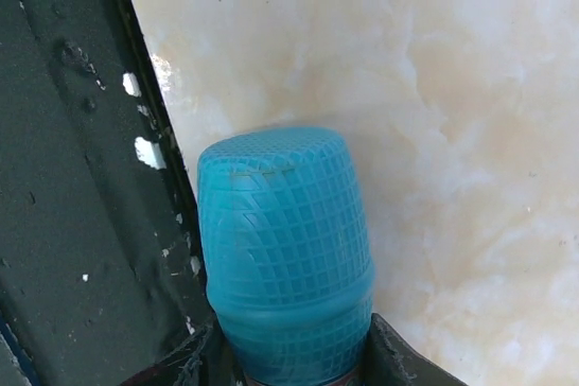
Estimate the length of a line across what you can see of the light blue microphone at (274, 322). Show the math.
Physical span ≈ 4.0 cm
Edge pixels: (222, 328), (370, 312)
Span in pixels = sqrt((370 - 222)^2 + (328 - 312)^2) = 149 px
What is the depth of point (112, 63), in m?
0.118
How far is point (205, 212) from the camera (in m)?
0.113
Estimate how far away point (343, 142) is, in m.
0.118
